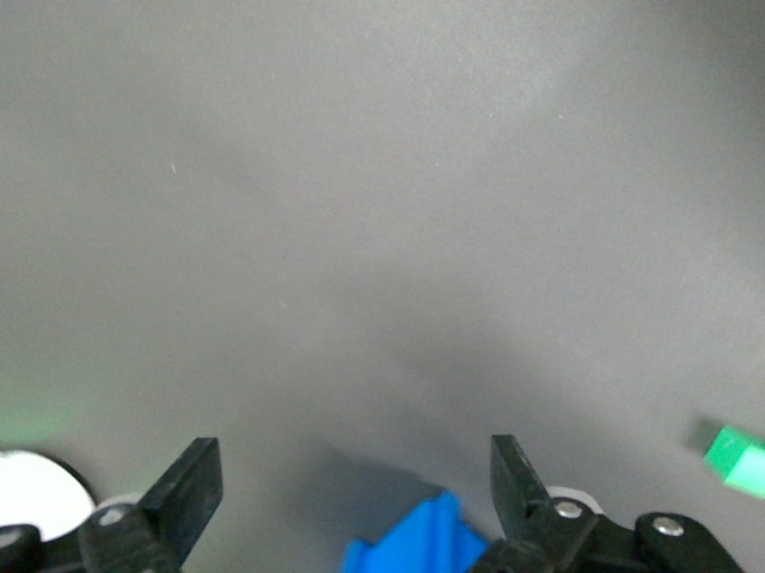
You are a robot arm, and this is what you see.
**Is the separation between the green cube and the tool tip below 80 centimeters? (Y/N)**
Y

